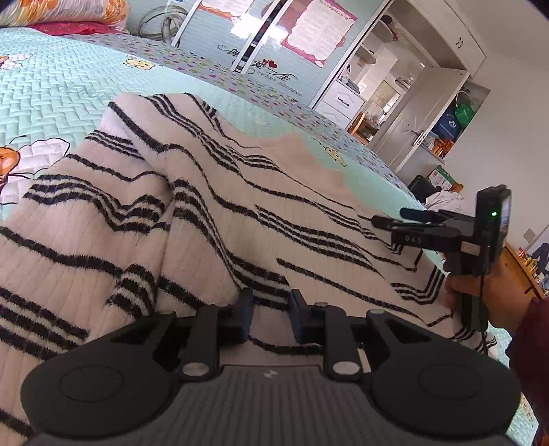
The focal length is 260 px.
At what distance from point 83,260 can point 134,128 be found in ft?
0.38

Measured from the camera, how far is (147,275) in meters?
0.12

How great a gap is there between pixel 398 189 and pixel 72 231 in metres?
0.98

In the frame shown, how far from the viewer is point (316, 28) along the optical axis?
1624mm

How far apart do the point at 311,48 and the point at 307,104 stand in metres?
0.53

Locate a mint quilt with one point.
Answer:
[58,86]

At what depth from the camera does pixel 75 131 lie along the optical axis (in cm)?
18.0

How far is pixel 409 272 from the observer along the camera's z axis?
303 mm

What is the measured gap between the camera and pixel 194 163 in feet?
0.53

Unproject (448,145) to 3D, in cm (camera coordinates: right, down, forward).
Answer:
(186.3, -91.9, 208.6)

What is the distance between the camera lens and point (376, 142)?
3.00m

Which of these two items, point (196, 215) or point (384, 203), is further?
point (384, 203)

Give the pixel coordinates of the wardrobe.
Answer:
(268,51)

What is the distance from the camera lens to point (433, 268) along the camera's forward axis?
334 mm

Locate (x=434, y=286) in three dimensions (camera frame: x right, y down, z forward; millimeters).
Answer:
(230, 75, 300)

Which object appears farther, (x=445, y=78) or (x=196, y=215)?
(x=445, y=78)

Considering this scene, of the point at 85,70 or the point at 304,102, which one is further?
the point at 304,102

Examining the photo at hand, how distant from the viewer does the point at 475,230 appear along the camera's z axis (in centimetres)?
20.6

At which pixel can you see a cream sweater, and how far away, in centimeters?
[213, 220], 15.6 centimeters

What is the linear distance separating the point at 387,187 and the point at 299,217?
64.2 cm
